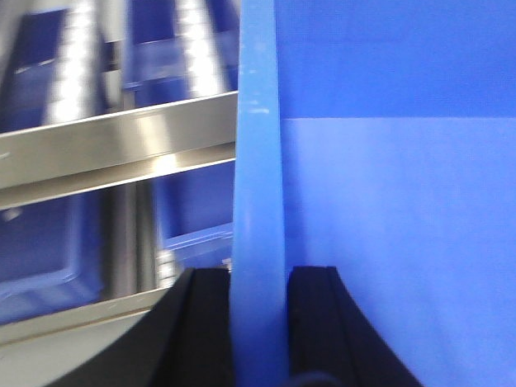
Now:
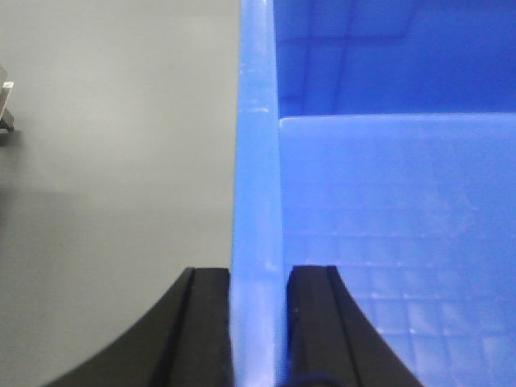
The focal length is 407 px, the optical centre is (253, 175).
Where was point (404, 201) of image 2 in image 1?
[402, 200]
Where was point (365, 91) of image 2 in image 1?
[364, 90]
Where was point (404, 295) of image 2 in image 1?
[402, 293]
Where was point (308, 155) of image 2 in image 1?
[307, 154]
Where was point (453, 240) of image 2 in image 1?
[451, 238]
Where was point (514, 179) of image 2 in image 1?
[512, 178]
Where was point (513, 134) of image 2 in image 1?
[511, 133]
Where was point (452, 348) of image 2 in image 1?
[449, 345]
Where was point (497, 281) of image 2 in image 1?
[494, 279]
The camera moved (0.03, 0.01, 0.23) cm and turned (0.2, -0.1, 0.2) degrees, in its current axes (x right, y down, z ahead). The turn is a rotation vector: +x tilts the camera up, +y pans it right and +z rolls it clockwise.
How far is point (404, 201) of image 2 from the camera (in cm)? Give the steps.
Match in image 1: (402, 200)
Lens distortion: small
Without the rotation = (402, 200) rotated by (-0.2, 0.1, -0.2) degrees = (403, 201)
Disparity in x = 403 − 404 = -1 px, too small to triangulate
Depth ≈ 30.1 cm
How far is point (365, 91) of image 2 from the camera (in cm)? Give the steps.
Match in image 1: (364, 90)
Lens distortion: small
Without the rotation = (364, 90) rotated by (-0.2, 0.1, -0.2) degrees = (364, 91)
Disparity in x = 364 − 365 = -1 px, too small to triangulate
Depth ≈ 30.9 cm
